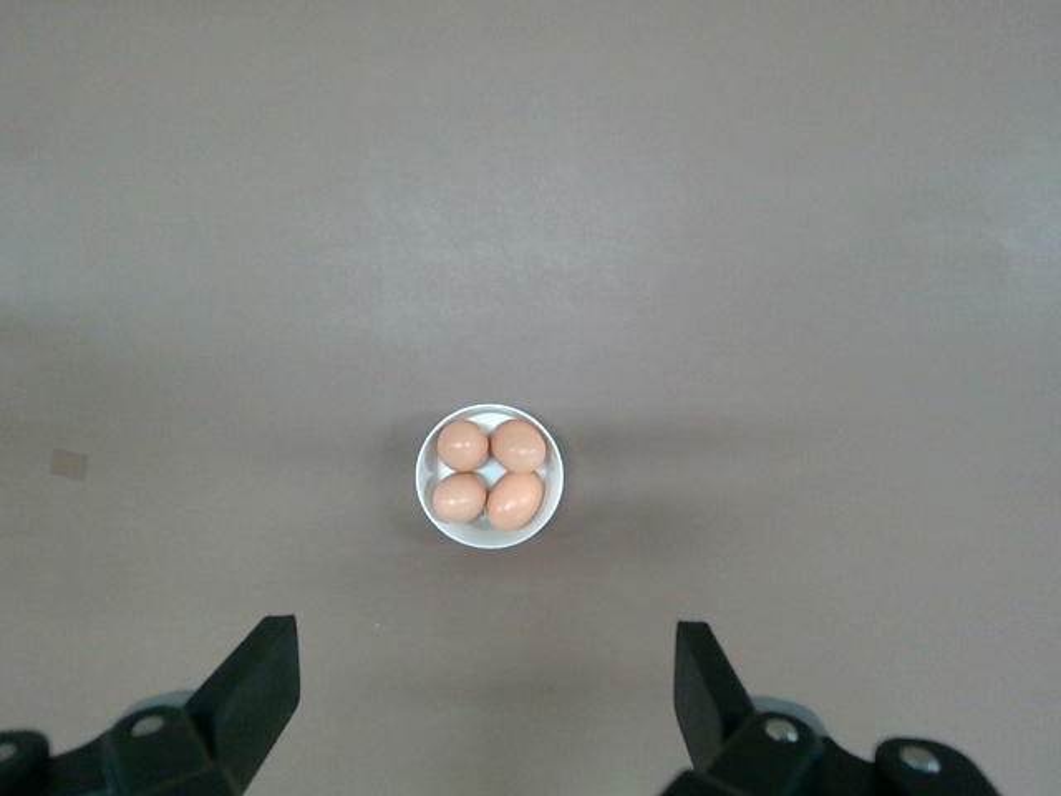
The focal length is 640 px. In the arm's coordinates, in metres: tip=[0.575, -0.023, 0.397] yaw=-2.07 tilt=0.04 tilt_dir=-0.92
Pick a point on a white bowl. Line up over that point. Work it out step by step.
White bowl: pixel (547, 496)
Going straight down, the gripper lands at: (510, 438)
Offset right in the image: about 0.030 m
Offset up in the image: about -0.051 m
Image right, in the arm's axes = (cos(yaw), sin(yaw)) = (cos(-2.07), sin(-2.07)) = (-0.479, -0.878)
Image up, in the arm's axes = (-sin(yaw), cos(yaw)) = (0.878, -0.479)
Move = offset right * image right + offset up * image up = 0.030 * (-0.479, -0.878) + (-0.051) * (0.878, -0.479) = (-0.059, -0.002) m
New position = tip + move = (0.575, -0.023) + (-0.059, -0.002) = (0.516, -0.025) m
Length of the move = sqrt((-0.059)^2 + (-0.002)^2) = 0.059 m
Lined up before the move (within 0.02 m)? 0.059 >= 0.02, so no
